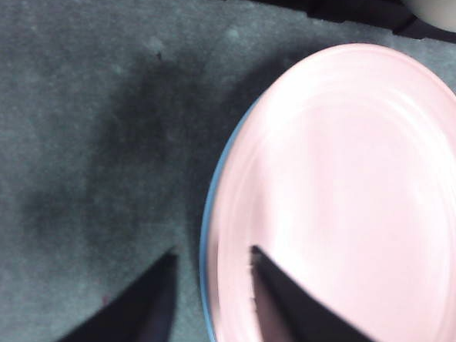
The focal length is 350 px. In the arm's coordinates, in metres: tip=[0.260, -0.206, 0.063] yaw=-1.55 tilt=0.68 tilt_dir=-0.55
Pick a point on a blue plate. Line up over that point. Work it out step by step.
Blue plate: at (207, 220)
Spot straight below the gripper: (206, 256)
Gap right in the image ≈ 0.002 m
Gap up in the image ≈ 0.013 m
Image right, in the arm's axes = (cos(yaw), sin(yaw)) = (cos(-1.55), sin(-1.55)) = (0.021, -1.000)
Image up, in the arm's axes = (-sin(yaw), cos(yaw)) = (1.000, 0.021)
Move = gap right * image right + gap up * image up = 0.002 * (0.021, -1.000) + 0.013 * (1.000, 0.021) = (0.013, -0.002) m
New position = tip + move = (0.260, -0.206) + (0.013, -0.002) = (0.273, -0.208) m
Distance to move = sqrt(0.013^2 + (-0.002)^2) = 0.013 m
Lined up already (within 0.02 m)? 0.013 < 0.02, so yes
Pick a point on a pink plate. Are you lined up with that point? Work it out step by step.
Pink plate: at (348, 197)
Spot straight below the gripper: (206, 256)
Gap right in the image ≈ 0.095 m
Gap up in the image ≈ 0.029 m
Image right, in the arm's axes = (cos(yaw), sin(yaw)) = (cos(-1.55), sin(-1.55)) = (0.021, -1.000)
Image up, in the arm's axes = (-sin(yaw), cos(yaw)) = (1.000, 0.021)
Move = gap right * image right + gap up * image up = 0.095 * (0.021, -1.000) + 0.029 * (1.000, 0.021) = (0.031, -0.094) m
New position = tip + move = (0.260, -0.206) + (0.031, -0.094) = (0.291, -0.300) m
Distance to move = sqrt(0.031^2 + (-0.094)^2) = 0.099 m
Lined up (within 0.02 m)? 0.099 >= 0.02, so no
